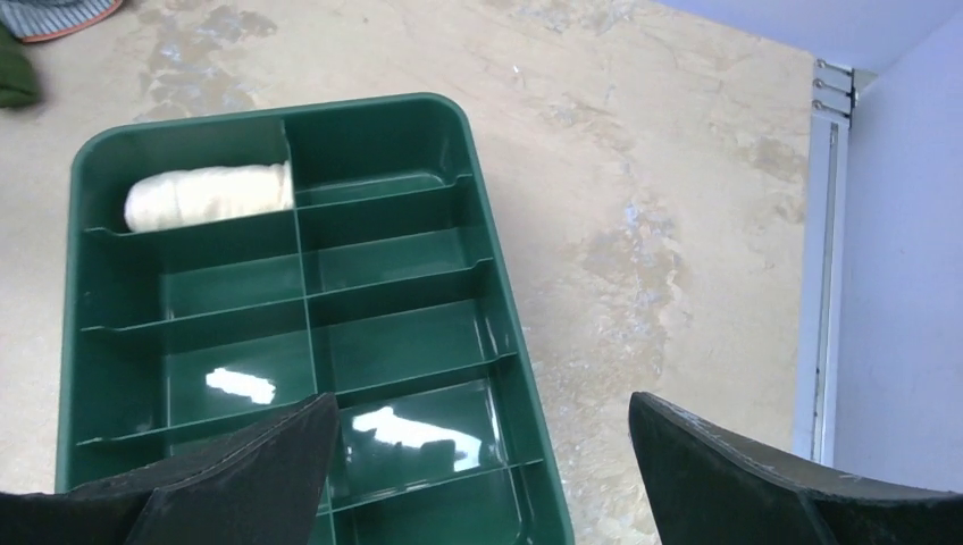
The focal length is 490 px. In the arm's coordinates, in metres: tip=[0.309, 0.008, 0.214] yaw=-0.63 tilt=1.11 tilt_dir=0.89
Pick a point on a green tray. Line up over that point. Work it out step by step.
Green tray: at (500, 295)
Spot straight below the gripper: (453, 441)
Offset right in the image ≈ 0.023 m
Offset up in the image ≈ 0.080 m
Image right, in the arm's axes = (cos(yaw), sin(yaw)) = (cos(-0.63), sin(-0.63)) = (0.808, -0.589)
Image up, in the arm's axes = (-sin(yaw), cos(yaw)) = (0.589, 0.808)
Move = offset right × image right + offset up × image up = 0.023 × (0.808, -0.589) + 0.080 × (0.589, 0.808) = (0.066, 0.051) m
Goal = tip + move = (0.309, 0.008) + (0.066, 0.051) = (0.375, 0.059) m
Distance to move = √(0.066² + 0.051²) = 0.083 m
Already lined up (within 0.02 m)? 0.083 ≥ 0.02, so no
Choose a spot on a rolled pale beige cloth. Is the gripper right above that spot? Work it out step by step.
Rolled pale beige cloth: at (206, 195)
Spot straight below the gripper: (453, 441)
Offset right in the image ≈ -0.163 m
Offset up in the image ≈ 0.146 m
Image right, in the arm's axes = (cos(yaw), sin(yaw)) = (cos(-0.63), sin(-0.63)) = (0.808, -0.589)
Image up, in the arm's axes = (-sin(yaw), cos(yaw)) = (0.589, 0.808)
Move = offset right × image right + offset up × image up = -0.163 × (0.808, -0.589) + 0.146 × (0.589, 0.808) = (-0.046, 0.214) m
Goal = tip + move = (0.309, 0.008) + (-0.046, 0.214) = (0.263, 0.222) m
Distance to move = √((-0.046)² + 0.214²) = 0.219 m
Lined up (within 0.02 m)? 0.219 ≥ 0.02, so no
